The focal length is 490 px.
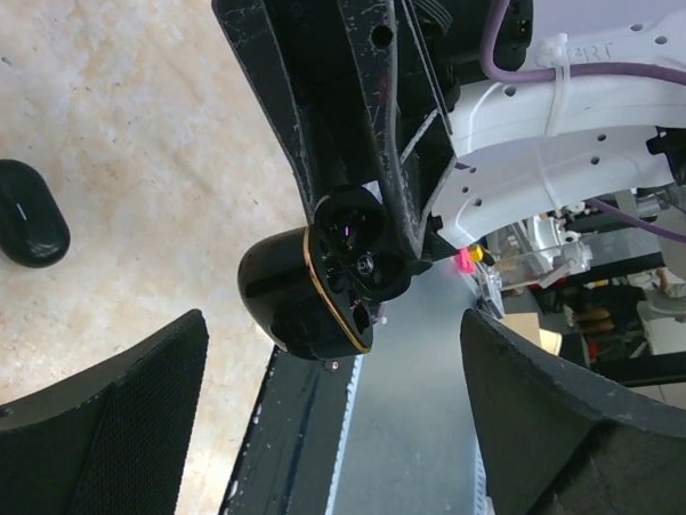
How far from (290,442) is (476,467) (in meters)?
0.459

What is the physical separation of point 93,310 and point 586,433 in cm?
32.3

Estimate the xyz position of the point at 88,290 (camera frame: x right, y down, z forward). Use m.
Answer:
(-0.171, 0.022, 0.326)

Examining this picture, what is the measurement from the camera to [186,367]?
0.125 meters

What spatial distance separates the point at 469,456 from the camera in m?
0.775

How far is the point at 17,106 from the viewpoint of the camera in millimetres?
316

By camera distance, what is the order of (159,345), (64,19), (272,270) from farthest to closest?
1. (64,19)
2. (272,270)
3. (159,345)

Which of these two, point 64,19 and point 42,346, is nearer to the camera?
point 42,346

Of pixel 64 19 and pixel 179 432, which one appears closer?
pixel 179 432

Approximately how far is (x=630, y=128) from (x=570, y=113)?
0.087m

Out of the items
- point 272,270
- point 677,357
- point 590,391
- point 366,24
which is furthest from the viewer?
point 677,357

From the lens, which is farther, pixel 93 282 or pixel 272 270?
pixel 93 282

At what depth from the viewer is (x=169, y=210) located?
15.80 inches

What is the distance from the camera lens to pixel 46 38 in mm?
346

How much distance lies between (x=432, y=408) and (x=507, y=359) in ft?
2.079

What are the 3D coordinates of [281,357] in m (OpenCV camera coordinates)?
(-0.059, 0.095, 0.468)

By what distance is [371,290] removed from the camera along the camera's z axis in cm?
16.7

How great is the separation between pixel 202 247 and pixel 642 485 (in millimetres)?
396

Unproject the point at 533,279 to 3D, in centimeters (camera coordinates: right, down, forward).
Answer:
(44.0, 5.0, 114.5)

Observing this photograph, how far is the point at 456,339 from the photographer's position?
854 mm

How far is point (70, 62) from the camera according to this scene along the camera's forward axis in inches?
14.07

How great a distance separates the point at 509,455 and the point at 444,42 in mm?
229

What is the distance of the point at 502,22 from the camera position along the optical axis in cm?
26.0
